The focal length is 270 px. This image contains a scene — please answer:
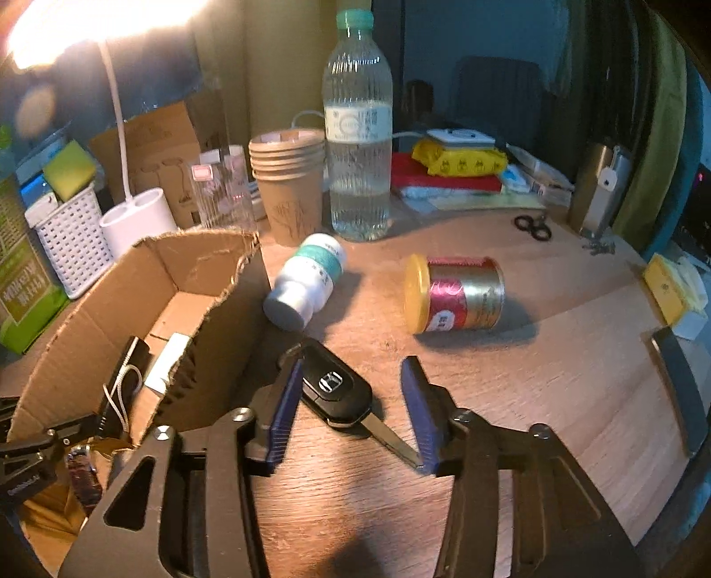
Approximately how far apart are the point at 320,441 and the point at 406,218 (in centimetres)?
26.6

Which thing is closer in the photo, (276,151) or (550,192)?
(276,151)

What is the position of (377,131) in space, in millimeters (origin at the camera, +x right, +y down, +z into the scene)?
(23, -136, 206)

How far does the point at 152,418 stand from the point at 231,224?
0.718ft

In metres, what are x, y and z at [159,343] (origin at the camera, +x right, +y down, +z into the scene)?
(-0.159, 0.044, 0.183)

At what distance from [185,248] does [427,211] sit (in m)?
0.28

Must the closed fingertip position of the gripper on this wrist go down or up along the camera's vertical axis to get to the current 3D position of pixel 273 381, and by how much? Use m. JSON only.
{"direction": "down", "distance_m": 0.024}

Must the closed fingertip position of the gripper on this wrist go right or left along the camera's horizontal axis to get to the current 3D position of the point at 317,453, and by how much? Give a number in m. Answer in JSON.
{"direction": "left", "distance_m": 0.021}

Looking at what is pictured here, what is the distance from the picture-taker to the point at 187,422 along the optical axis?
0.337 ft

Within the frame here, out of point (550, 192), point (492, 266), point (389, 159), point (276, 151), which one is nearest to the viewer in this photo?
point (492, 266)

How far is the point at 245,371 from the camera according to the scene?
0.572 ft

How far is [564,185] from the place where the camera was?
1.129 feet

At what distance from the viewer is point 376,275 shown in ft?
0.81

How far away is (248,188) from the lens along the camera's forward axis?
0.25m

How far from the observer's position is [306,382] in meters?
0.16

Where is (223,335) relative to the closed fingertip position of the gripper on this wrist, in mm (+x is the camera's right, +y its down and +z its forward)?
(-70, -12, 7)

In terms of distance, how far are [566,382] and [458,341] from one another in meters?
0.10

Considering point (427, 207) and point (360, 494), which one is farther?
point (427, 207)

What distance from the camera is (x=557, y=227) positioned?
31.8 centimetres

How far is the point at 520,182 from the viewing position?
0.38 metres

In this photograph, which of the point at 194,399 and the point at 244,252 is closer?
the point at 194,399

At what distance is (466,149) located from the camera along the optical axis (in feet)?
1.04

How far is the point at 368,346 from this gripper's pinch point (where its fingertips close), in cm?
6.4

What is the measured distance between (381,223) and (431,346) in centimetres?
14.6

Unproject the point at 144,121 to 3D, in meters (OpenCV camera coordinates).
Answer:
(-0.223, -0.182, 0.188)

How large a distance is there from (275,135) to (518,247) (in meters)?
0.30

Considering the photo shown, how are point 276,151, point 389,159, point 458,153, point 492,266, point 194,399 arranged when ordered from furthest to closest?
point 458,153
point 389,159
point 276,151
point 492,266
point 194,399
